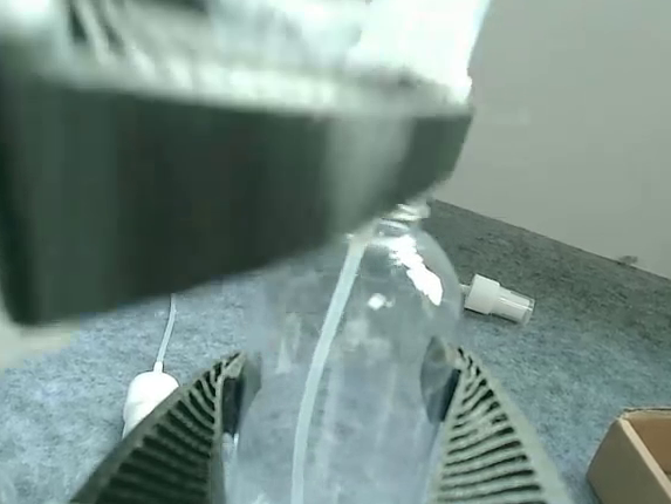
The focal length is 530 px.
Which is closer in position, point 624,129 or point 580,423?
point 580,423

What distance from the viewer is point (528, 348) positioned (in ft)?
1.070

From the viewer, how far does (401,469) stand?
110mm

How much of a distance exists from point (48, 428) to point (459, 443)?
212mm

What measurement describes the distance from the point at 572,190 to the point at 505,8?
14.9 centimetres

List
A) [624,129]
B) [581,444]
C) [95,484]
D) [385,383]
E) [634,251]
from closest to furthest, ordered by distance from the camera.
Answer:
1. [95,484]
2. [385,383]
3. [581,444]
4. [624,129]
5. [634,251]

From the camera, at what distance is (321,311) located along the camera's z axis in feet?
0.331

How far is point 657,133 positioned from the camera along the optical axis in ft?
1.249

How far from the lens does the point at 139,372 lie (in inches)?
10.63

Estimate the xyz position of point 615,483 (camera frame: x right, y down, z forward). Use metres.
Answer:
(0.122, 0.101, 0.230)

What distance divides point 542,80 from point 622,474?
0.287 metres

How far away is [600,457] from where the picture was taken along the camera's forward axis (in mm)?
240

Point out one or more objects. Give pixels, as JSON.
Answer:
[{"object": "clear bottle", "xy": [360, 361]}]

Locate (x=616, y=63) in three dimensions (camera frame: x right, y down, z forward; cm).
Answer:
(19.8, -13.2, 37.4)

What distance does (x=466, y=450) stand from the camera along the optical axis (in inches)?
3.59

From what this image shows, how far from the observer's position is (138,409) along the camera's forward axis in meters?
0.229

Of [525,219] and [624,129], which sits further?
[525,219]

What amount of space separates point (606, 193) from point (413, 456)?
0.373 meters
